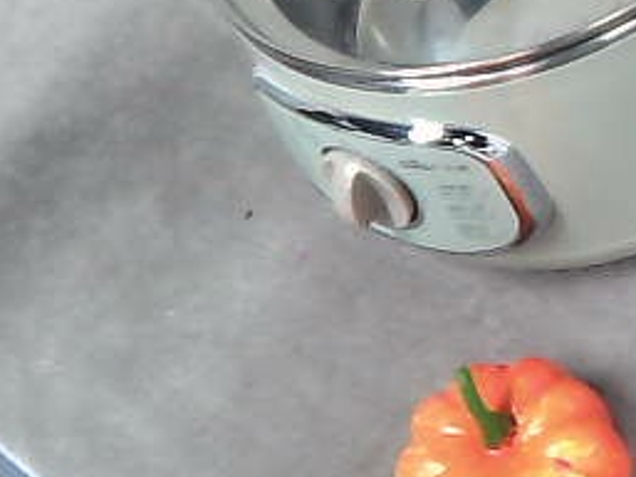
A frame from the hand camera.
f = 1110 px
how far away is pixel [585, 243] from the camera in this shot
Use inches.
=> 16 in.
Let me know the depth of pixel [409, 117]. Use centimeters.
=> 37 cm.
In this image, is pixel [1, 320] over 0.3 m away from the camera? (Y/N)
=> Y.
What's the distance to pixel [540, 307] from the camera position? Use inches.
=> 18 in.
